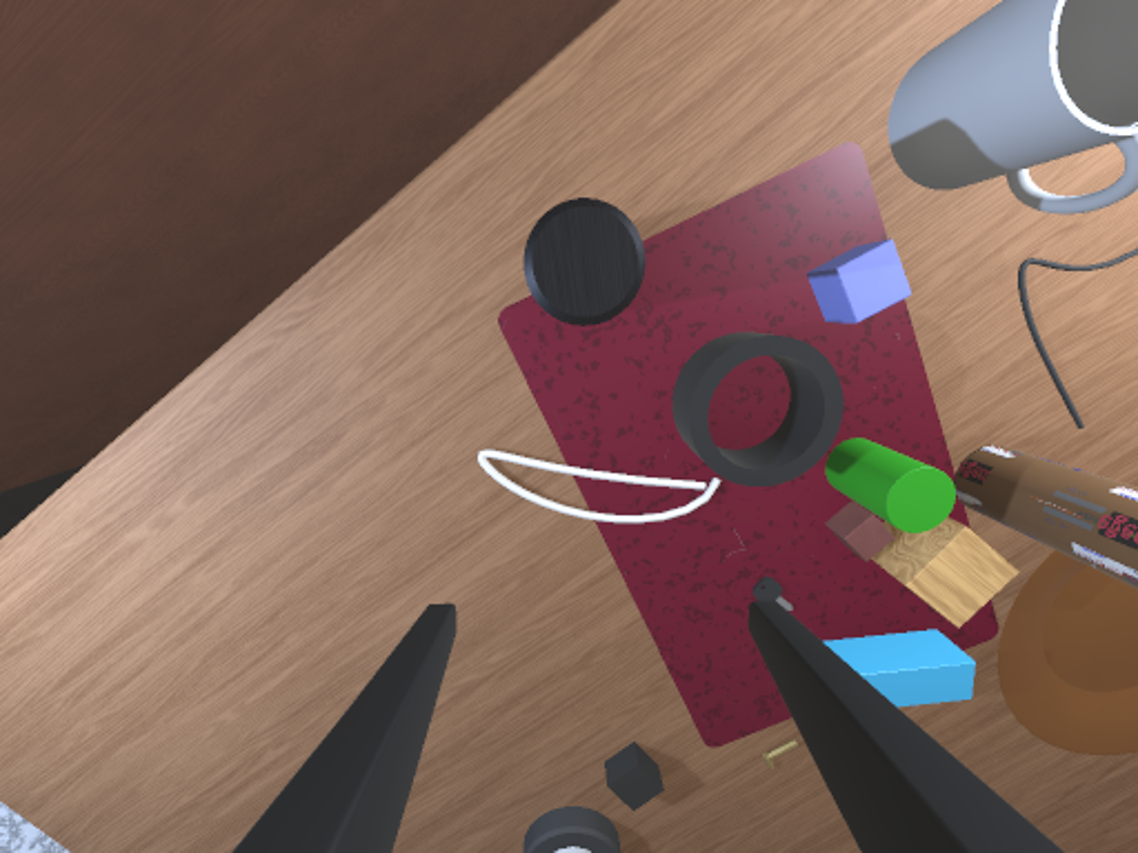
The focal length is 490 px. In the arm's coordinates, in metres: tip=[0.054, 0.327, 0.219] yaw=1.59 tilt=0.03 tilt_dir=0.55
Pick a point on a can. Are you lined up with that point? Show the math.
Can: at (583, 261)
Where the gripper would land: (572, 420)
Offset right in the image ≈ 0.001 m
Offset up in the image ≈ 0.101 m
Image right, in the arm's axes = (cos(yaw), sin(yaw)) = (cos(1.59), sin(1.59)) = (-0.019, 1.000)
Image up, in the arm's axes = (-sin(yaw), cos(yaw)) = (-1.000, -0.019)
Move = offset right × image right + offset up × image up = 0.001 × (-0.019, 1.000) + 0.101 × (-1.000, -0.019) = (-0.101, -0.001) m
New position = tip + move = (0.054, 0.327) + (-0.101, -0.001) = (-0.047, 0.326) m
Length of the move = √((-0.101)² + (-0.001)²) = 0.101 m
Lined up (within 0.02 m)? 0.101 ≥ 0.02, so no
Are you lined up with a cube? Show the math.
Cube: at (859, 283)
Where the gripper would land: (572, 420)
Offset right in the image ≈ 0.179 m
Offset up in the image ≈ 0.096 m
Image right, in the arm's axes = (cos(yaw), sin(yaw)) = (cos(1.59), sin(1.59)) = (-0.019, 1.000)
Image up, in the arm's axes = (-sin(yaw), cos(yaw)) = (-1.000, -0.019)
Move = offset right × image right + offset up × image up = 0.179 × (-0.019, 1.000) + 0.096 × (-1.000, -0.019) = (-0.099, 0.177) m
New position = tip + move = (0.054, 0.327) + (-0.099, 0.177) = (-0.045, 0.504) m
Length of the move = √((-0.099)² + 0.177²) = 0.203 m
Lined up (within 0.02 m)? 0.203 ≥ 0.02, so no
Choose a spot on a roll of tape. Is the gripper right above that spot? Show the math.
Roll of tape: at (796, 427)
Where the gripper would land: (572, 420)
Offset right in the image ≈ 0.158 m
Offset up in the image ≈ -0.002 m
Image right, in the arm's axes = (cos(yaw), sin(yaw)) = (cos(1.59), sin(1.59)) = (-0.019, 1.000)
Image up, in the arm's axes = (-sin(yaw), cos(yaw)) = (-1.000, -0.019)
Move = offset right × image right + offset up × image up = 0.158 × (-0.019, 1.000) + (-0.002) × (-1.000, -0.019) = (-0.001, 0.158) m
New position = tip + move = (0.054, 0.327) + (-0.001, 0.158) = (0.053, 0.485) m
Length of the move = √((-0.001)² + 0.158²) = 0.158 m
Lined up (within 0.02 m)? 0.158 ≥ 0.02, so no
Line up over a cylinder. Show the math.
Cylinder: at (892, 485)
Where the gripper would land: (572, 420)
Offset right in the image ≈ 0.197 m
Offset up in the image ≈ -0.028 m
Image right, in the arm's axes = (cos(yaw), sin(yaw)) = (cos(1.59), sin(1.59)) = (-0.019, 1.000)
Image up, in the arm's axes = (-sin(yaw), cos(yaw)) = (-1.000, -0.019)
Move = offset right × image right + offset up × image up = 0.197 × (-0.019, 1.000) + (-0.028) × (-1.000, -0.019) = (0.024, 0.198) m
New position = tip + move = (0.054, 0.327) + (0.024, 0.198) = (0.078, 0.525) m
Length of the move = √(0.024² + 0.198²) = 0.199 m
Lined up to begin with (within 0.02 m)? 0.199 ≥ 0.02, so no
